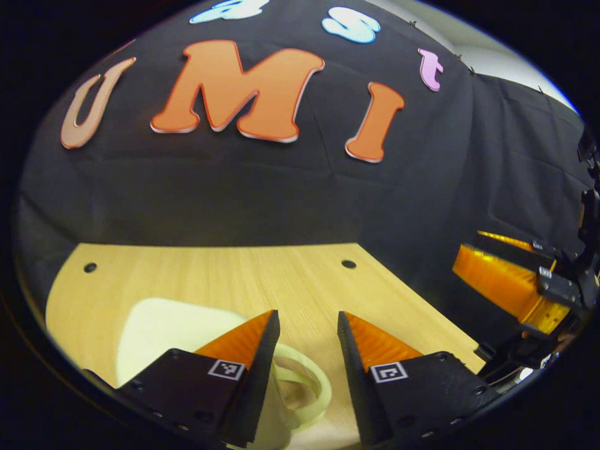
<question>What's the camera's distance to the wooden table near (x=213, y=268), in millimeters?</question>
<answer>548 mm</answer>
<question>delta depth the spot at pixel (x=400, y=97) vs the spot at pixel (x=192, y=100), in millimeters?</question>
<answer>130 mm</answer>
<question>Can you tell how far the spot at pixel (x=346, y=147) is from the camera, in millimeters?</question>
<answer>551 mm</answer>
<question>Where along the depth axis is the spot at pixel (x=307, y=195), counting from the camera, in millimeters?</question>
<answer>614 mm</answer>
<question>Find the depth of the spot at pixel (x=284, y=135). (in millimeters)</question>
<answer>485 mm</answer>
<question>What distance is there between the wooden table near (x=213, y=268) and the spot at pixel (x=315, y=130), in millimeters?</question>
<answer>538 mm</answer>
